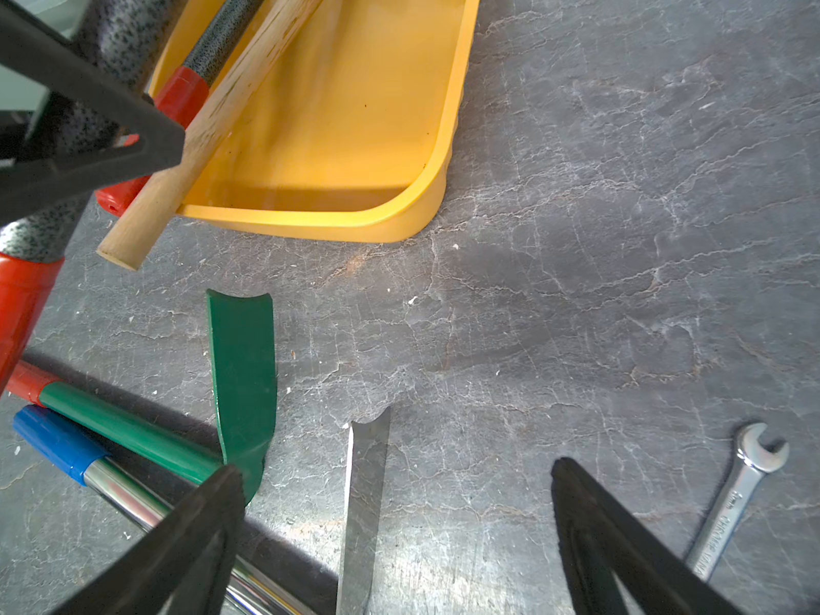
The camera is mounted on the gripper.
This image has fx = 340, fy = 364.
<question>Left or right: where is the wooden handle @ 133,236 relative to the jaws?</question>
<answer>Left</answer>
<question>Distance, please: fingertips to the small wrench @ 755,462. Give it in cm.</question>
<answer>19.9 centimeters</answer>
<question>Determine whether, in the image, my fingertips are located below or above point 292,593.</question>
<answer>Above</answer>
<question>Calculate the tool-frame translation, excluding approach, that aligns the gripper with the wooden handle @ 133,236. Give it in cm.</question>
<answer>Left by 16.2 centimeters and up by 2.5 centimeters</answer>
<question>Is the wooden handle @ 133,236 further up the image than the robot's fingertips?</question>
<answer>Yes</answer>
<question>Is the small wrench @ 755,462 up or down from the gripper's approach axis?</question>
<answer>Down</answer>
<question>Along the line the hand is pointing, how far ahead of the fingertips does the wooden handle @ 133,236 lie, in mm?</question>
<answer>142 millimeters</answer>
